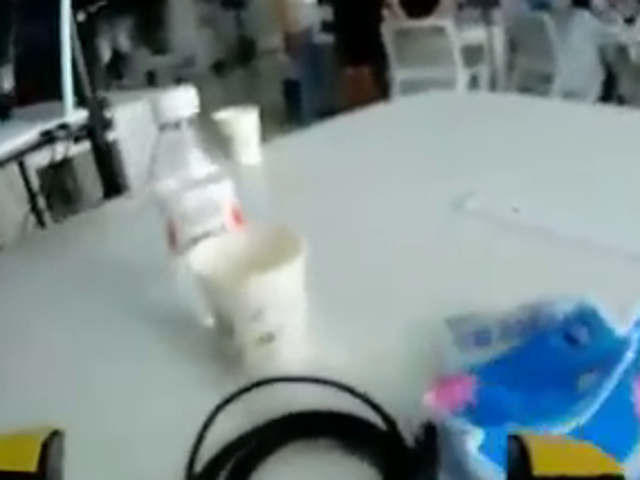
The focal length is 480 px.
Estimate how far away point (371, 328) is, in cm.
32.5
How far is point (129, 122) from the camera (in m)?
1.974
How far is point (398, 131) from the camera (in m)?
0.790
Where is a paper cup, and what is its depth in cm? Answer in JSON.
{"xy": [263, 254], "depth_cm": 31.4}
